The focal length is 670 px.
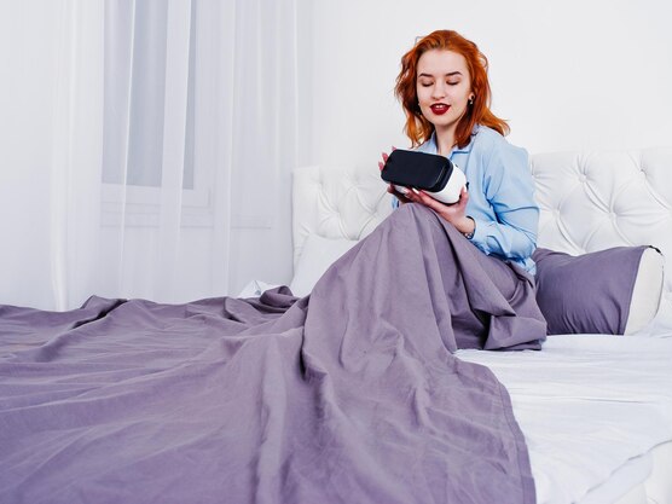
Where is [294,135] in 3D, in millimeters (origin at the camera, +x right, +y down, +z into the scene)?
(-163, -453, 2624)

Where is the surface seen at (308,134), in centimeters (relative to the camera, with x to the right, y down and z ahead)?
(-11, -48, 275)

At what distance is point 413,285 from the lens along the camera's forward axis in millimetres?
1226

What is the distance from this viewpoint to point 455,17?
7.76 feet

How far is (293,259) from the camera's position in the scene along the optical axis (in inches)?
104

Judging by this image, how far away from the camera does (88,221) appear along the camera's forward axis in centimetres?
188

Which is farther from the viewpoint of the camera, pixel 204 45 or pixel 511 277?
pixel 204 45

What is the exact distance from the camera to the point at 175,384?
2.94 feet

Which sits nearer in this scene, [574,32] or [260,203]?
[574,32]

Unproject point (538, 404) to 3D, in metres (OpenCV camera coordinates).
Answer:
(0.28, 0.21, 0.94)

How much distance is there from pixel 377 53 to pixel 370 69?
0.21 ft

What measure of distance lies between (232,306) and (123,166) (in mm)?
609

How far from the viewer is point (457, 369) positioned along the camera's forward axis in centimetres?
105

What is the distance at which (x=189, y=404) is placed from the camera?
0.84 m

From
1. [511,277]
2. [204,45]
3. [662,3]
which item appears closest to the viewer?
[511,277]

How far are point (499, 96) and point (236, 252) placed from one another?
3.47 feet

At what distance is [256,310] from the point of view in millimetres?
1744

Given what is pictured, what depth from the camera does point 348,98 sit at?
2.70m

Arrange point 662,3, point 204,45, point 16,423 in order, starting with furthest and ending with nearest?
1. point 204,45
2. point 662,3
3. point 16,423

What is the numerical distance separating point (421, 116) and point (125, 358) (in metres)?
1.26

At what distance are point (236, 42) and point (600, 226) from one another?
4.60ft

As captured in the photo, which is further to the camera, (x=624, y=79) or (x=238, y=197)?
(x=238, y=197)

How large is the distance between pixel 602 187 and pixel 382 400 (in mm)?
1213
